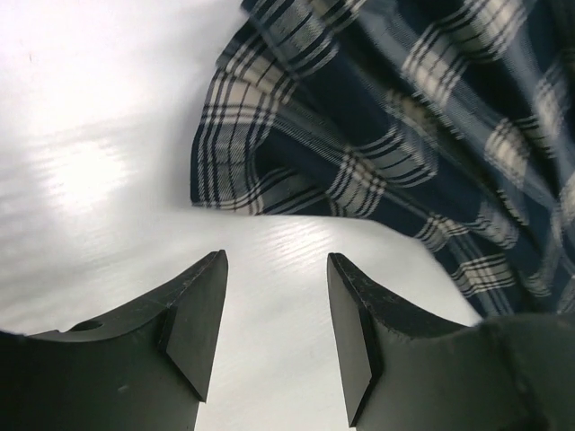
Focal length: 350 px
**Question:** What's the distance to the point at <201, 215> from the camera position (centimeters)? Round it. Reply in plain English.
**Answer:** Approximately 22 cm.

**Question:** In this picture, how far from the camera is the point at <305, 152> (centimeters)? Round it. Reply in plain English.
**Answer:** Looks like 20 cm.

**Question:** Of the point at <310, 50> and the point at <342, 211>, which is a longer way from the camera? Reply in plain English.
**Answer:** I'd go with the point at <342, 211>.

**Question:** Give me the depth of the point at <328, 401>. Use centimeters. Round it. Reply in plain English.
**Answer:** I'd say 28 cm.

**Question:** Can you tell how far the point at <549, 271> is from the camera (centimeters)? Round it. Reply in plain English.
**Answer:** I'd estimate 27 cm.

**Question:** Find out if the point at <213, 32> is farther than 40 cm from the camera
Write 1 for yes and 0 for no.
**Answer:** 0

